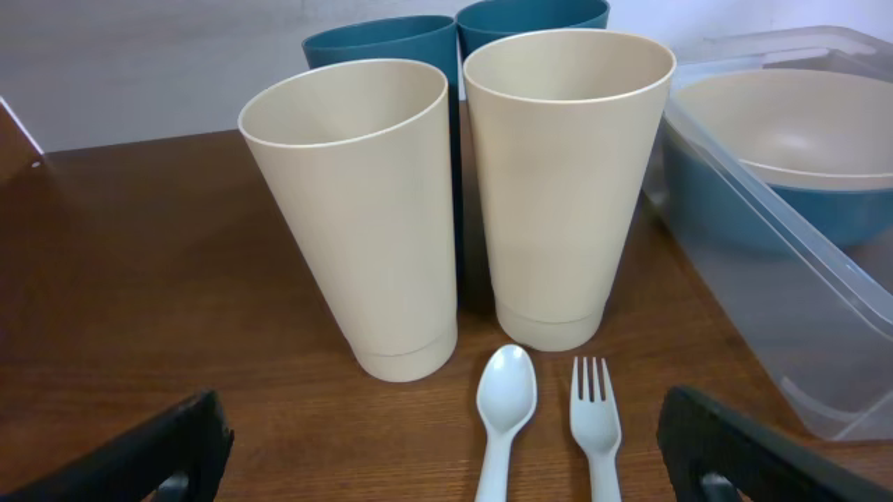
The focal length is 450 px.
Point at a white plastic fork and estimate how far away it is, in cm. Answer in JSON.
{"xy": [593, 412], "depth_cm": 24.4}
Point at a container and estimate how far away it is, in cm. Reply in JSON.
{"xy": [801, 290], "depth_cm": 20.7}
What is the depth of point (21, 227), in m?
0.475
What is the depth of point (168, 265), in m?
0.395
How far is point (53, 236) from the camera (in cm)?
45.3
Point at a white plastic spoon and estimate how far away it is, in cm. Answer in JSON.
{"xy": [507, 389], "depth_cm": 25.7}
